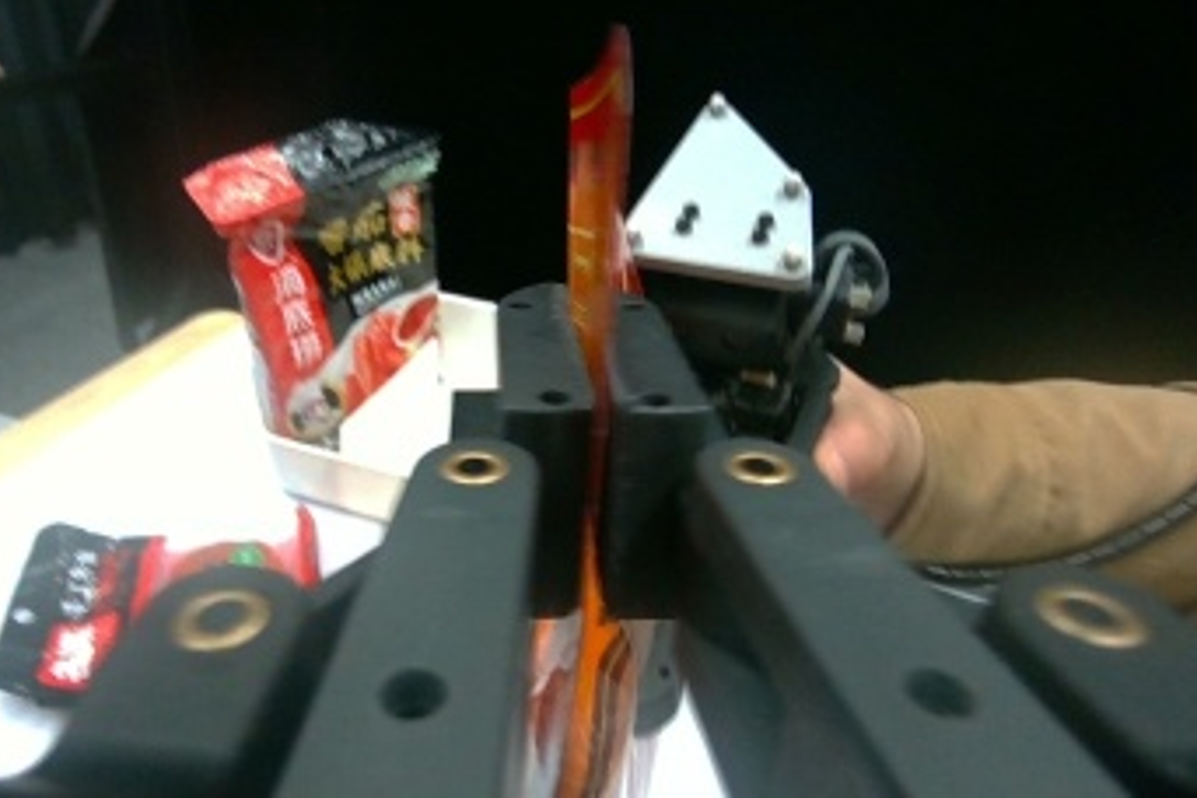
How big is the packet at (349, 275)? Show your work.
True span: about 15.6 cm
Edges: (301, 135), (385, 379)
Span in the image = sqrt((385 - 301)^2 + (379 - 135)^2) = 258 px
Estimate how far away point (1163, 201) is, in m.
0.770
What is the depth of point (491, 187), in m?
1.163
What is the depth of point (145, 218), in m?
1.435
